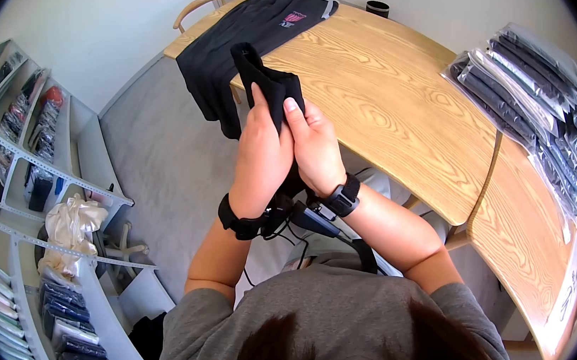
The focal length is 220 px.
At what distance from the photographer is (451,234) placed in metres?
0.570

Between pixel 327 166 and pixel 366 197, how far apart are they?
0.064m

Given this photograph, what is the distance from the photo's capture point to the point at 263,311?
21.4 cm

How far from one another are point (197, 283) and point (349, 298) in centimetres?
22.0

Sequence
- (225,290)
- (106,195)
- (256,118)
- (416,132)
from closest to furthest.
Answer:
(256,118)
(225,290)
(416,132)
(106,195)

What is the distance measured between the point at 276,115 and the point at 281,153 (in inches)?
1.79

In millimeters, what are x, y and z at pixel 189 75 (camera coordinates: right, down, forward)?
(-341, -364, 632)

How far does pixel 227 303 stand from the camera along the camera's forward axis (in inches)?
10.62

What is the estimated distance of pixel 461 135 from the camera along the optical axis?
1.285ft

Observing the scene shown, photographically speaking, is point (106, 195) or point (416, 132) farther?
point (106, 195)

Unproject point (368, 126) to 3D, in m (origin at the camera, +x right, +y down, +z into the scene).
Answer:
(0.171, -0.116, 0.433)

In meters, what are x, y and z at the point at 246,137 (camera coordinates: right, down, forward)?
(-0.049, -0.050, 0.252)

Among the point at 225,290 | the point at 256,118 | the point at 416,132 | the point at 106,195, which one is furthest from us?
the point at 106,195

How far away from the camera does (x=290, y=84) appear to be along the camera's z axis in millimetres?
238

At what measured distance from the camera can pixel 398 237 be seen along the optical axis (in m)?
0.256

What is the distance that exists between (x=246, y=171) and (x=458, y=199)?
0.416m

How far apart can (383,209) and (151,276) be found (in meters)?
1.208

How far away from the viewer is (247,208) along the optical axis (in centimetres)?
25.7

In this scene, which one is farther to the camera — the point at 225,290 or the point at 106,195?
the point at 106,195

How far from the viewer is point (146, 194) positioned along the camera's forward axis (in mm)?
1275

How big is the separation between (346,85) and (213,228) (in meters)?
0.426

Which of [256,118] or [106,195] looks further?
[106,195]

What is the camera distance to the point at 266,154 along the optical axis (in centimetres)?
24.7
